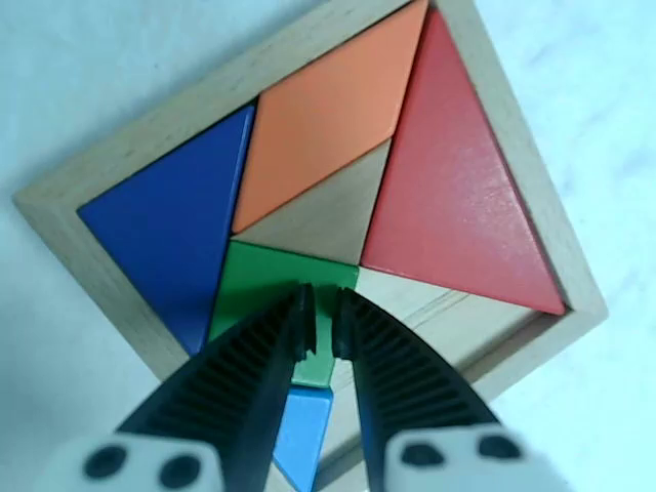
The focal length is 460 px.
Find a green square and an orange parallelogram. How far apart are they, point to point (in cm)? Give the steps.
Green square: at (261, 282), depth ≈ 12.0 cm
Orange parallelogram: at (328, 114), depth ≈ 11.7 cm
Offset across the image ≈ 4.6 cm
Depth offset = 12.0 − 11.7 = 0.3 cm
Straight-line distance = √(offset across the image² + depth offset²) = √(4.6² + 0.3²) = 4.6 cm
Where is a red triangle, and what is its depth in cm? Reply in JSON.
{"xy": [451, 196], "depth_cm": 12.8}
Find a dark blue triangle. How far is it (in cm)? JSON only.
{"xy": [169, 236], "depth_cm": 11.4}
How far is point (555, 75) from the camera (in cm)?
13.9
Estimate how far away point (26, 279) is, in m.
0.117
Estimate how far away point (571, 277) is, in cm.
14.2
